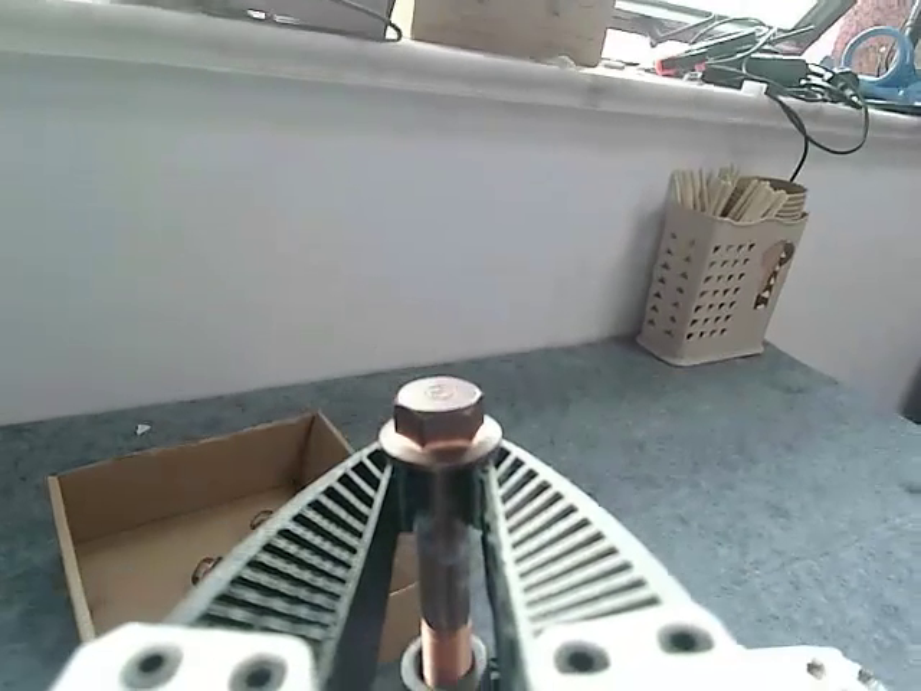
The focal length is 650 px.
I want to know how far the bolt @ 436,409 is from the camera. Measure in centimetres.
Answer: Maybe 11 centimetres.
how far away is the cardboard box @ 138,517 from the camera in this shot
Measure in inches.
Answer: Its depth is about 14 inches.
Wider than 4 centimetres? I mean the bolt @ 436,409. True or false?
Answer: False
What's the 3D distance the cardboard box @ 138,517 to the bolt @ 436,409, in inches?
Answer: Close to 12 inches.
